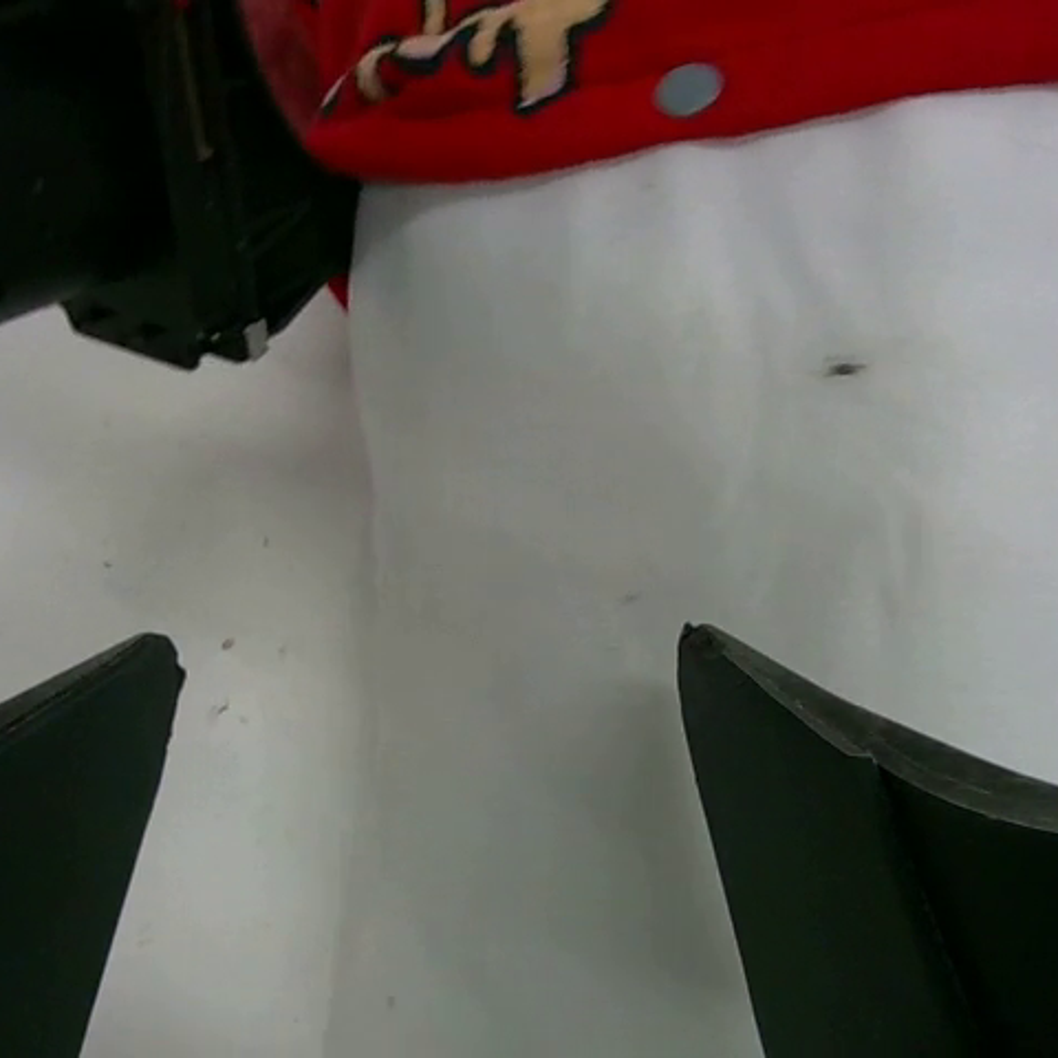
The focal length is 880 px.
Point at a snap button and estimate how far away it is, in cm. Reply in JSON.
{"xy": [688, 89], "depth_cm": 18.0}
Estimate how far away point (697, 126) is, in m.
0.18
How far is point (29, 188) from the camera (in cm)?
16.2
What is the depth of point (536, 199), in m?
0.20
